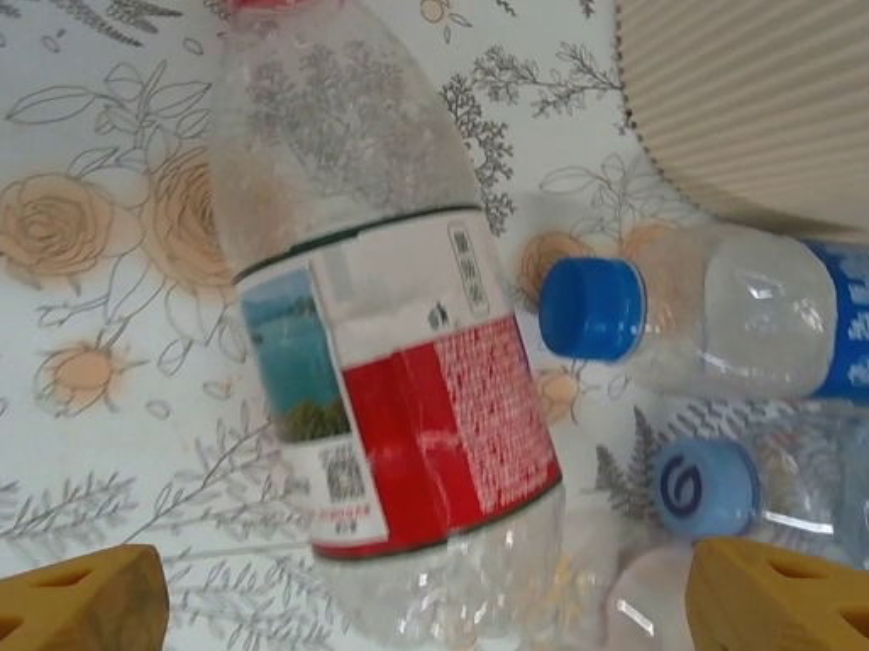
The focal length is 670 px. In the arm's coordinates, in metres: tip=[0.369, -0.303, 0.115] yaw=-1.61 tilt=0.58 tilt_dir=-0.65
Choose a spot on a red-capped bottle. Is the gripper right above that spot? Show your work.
Red-capped bottle: at (387, 360)
Spot straight below the gripper: (350, 505)
Offset right in the image: about 0.007 m
Offset up in the image: about 0.028 m
Image right, in the arm's axes = (cos(yaw), sin(yaw)) = (cos(-1.61), sin(-1.61)) = (-0.039, -0.999)
Image up, in the arm's axes = (-sin(yaw), cos(yaw)) = (0.999, -0.039)
Move = offset right * image right + offset up * image up = 0.007 * (-0.039, -0.999) + 0.028 * (0.999, -0.039) = (0.028, -0.008) m
Target = tip + move = (0.369, -0.303) + (0.028, -0.008) = (0.397, -0.311) m
Distance to move = sqrt(0.028^2 + (-0.008)^2) = 0.029 m
Lined up (within 0.02 m)? 0.029 >= 0.02, so no
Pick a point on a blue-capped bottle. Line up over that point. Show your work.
Blue-capped bottle: at (759, 317)
Spot straight below the gripper: (350, 505)
Offset right in the image: about 0.125 m
Offset up in the image: about 0.037 m
Image right, in the arm's axes = (cos(yaw), sin(yaw)) = (cos(-1.61), sin(-1.61)) = (-0.039, -0.999)
Image up, in the arm's axes = (-sin(yaw), cos(yaw)) = (0.999, -0.039)
Move = offset right * image right + offset up * image up = 0.125 * (-0.039, -0.999) + 0.037 * (0.999, -0.039) = (0.032, -0.126) m
Target = tip + move = (0.369, -0.303) + (0.032, -0.126) = (0.401, -0.429) m
Distance to move = sqrt(0.032^2 + (-0.126)^2) = 0.130 m
Already lined up (within 0.02 m)? 0.130 >= 0.02, so no
